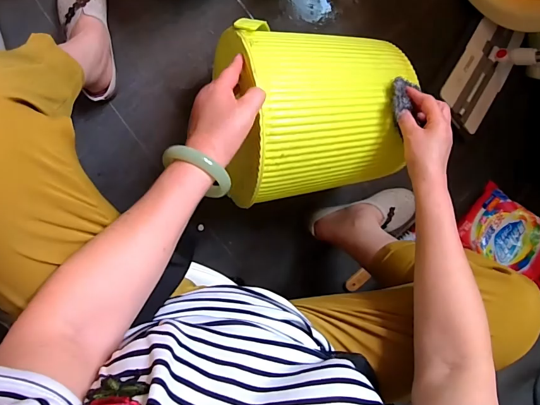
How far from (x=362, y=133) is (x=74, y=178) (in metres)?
0.356

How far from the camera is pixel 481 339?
0.347 meters

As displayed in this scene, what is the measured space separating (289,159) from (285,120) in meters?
0.050

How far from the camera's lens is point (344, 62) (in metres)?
0.473

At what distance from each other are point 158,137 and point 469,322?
0.562 metres

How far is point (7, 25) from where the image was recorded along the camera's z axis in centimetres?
52.9

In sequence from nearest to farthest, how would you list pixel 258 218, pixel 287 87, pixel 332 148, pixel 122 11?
pixel 287 87
pixel 332 148
pixel 122 11
pixel 258 218

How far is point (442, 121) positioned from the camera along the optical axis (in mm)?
456

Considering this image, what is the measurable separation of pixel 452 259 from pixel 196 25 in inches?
21.49

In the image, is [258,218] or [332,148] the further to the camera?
[258,218]

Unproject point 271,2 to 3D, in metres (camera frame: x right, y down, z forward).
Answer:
(0.010, -0.366, 0.648)

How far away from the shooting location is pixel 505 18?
681 mm

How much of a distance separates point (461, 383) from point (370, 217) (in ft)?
1.296

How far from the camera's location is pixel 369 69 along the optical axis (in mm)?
481

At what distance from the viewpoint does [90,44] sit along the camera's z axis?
476mm

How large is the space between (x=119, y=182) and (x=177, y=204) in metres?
0.347

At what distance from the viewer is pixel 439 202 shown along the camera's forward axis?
0.425 m

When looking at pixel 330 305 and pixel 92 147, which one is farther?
pixel 92 147

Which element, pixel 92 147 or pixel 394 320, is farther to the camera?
pixel 92 147

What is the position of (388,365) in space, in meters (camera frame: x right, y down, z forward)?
(0.150, 0.209, 0.444)

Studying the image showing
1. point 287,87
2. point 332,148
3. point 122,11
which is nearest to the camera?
point 287,87

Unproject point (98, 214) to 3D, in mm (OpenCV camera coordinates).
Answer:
(-153, 15, 326)

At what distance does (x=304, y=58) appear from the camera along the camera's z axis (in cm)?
45.6
